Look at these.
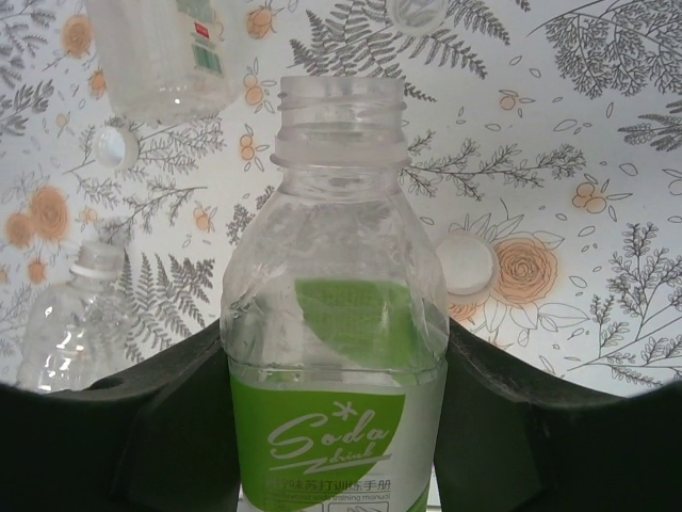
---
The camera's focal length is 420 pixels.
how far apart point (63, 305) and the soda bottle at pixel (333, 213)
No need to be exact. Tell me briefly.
349 mm or so.
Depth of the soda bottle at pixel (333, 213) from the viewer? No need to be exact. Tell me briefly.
It's about 109 mm away.
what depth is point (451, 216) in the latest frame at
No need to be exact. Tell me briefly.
I'd estimate 245 mm.
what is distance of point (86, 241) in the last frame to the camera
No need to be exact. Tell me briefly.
Looks like 339 mm.
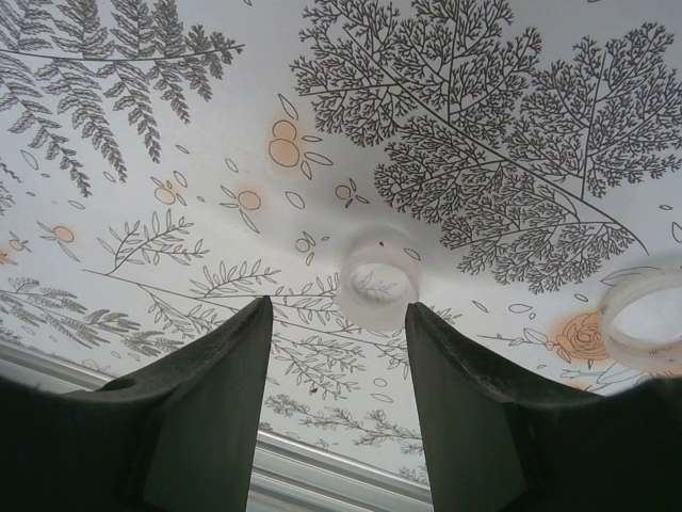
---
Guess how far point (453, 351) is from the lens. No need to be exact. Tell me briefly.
Maybe 95 mm.
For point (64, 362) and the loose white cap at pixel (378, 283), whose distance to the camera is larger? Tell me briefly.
The farther one is point (64, 362).
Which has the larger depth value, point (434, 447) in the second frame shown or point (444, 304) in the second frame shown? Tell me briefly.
Point (444, 304) in the second frame shown is further away.
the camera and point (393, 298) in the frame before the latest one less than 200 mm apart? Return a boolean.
true
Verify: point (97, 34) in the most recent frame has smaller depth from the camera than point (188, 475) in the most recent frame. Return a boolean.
false
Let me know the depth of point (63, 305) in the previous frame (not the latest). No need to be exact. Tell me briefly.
Somewhere near 358 mm.
